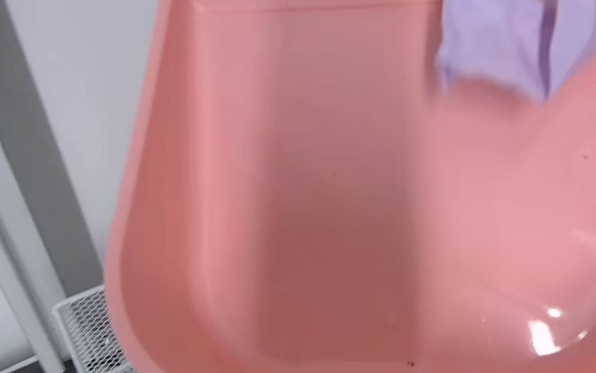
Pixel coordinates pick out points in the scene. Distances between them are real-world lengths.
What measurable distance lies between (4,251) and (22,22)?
0.13 m

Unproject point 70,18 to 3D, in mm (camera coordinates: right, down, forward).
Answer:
(-138, -98, 341)

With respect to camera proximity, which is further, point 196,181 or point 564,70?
point 196,181

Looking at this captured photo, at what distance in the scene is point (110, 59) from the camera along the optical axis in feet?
1.19

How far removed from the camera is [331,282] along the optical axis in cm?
12.3

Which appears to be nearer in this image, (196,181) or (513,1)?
(513,1)

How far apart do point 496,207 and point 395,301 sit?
0.04 m

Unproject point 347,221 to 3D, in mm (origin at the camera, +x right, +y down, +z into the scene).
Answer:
(15, 9, 127)

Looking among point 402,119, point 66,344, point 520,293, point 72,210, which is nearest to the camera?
point 520,293

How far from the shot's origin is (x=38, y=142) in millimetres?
360

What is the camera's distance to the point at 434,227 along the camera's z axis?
0.12 metres

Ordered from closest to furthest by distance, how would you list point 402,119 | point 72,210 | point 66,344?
point 402,119
point 66,344
point 72,210

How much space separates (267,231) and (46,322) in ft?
0.92

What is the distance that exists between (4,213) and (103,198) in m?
0.09

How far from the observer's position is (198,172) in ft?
0.47

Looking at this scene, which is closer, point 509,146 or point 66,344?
point 509,146

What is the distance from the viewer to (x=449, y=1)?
0.13 metres

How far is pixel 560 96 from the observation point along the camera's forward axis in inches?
4.61

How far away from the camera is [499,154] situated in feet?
0.39

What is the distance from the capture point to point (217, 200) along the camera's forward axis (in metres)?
0.14

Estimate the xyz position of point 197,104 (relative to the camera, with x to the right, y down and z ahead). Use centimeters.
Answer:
(-2.7, -2.2, 14.8)

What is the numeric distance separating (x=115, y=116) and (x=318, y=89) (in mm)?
275
